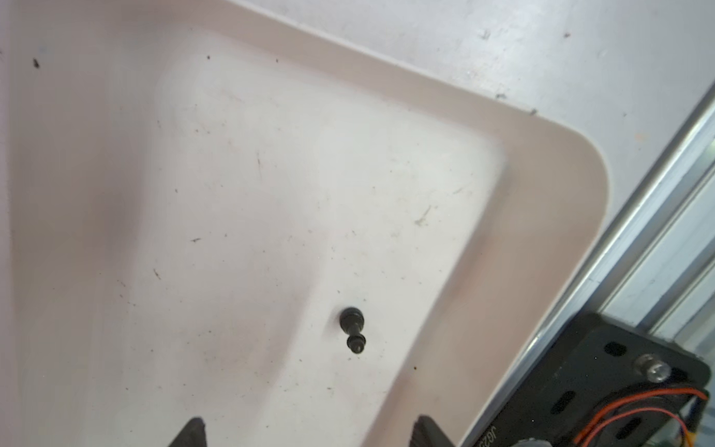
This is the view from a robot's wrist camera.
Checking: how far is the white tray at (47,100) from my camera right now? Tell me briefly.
Looks like 103 mm.
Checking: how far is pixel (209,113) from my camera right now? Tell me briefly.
Looks like 133 mm.
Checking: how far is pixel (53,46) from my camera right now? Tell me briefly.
Looks like 99 mm.
